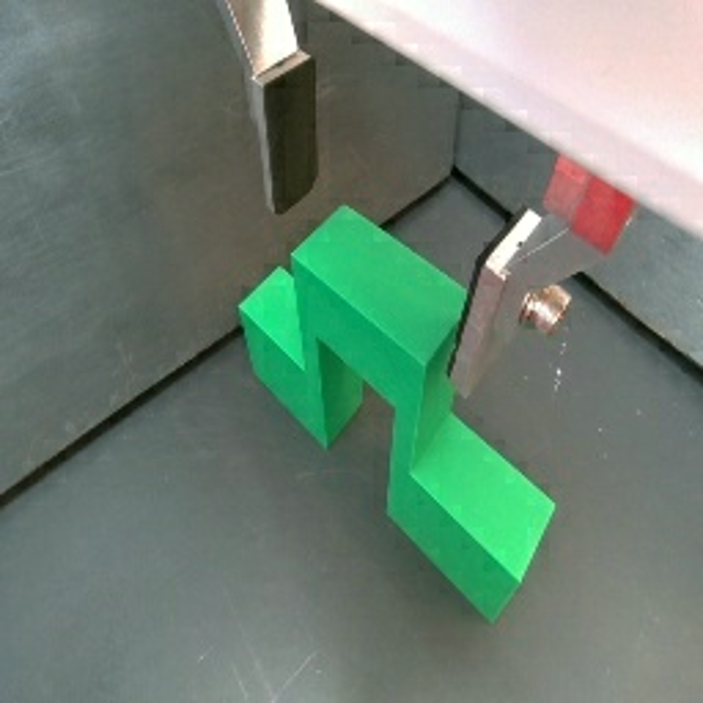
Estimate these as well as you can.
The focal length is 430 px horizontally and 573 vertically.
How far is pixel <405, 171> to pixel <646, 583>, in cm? 23.4 centimetres
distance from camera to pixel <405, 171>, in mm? 313 millimetres
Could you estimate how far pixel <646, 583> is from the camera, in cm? 19.6 centimetres
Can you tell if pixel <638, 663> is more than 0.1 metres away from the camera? yes
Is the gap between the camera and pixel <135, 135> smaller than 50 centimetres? yes
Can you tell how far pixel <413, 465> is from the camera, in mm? 176 millimetres
